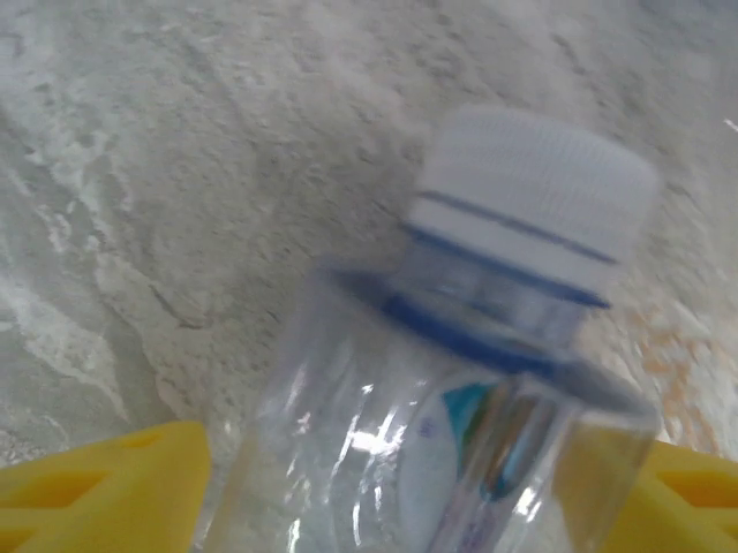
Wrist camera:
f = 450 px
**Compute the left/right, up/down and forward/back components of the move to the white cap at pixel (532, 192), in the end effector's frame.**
Right: 1.2 in, up: 1.9 in and forward: 0.8 in

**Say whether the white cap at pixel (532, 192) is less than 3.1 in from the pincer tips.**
Yes

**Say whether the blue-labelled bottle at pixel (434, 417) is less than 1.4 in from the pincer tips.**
Yes

